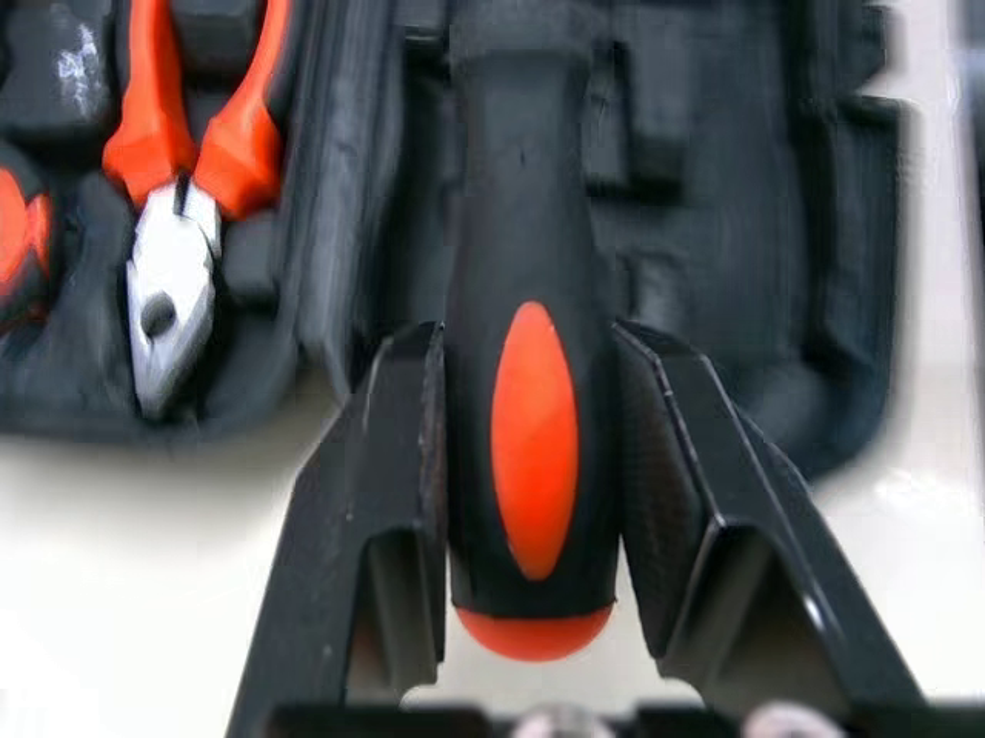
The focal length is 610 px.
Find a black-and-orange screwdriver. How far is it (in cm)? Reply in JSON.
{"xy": [531, 446], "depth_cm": 7.3}
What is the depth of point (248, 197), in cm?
15.0
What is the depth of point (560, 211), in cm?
8.4
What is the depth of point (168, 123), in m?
0.155
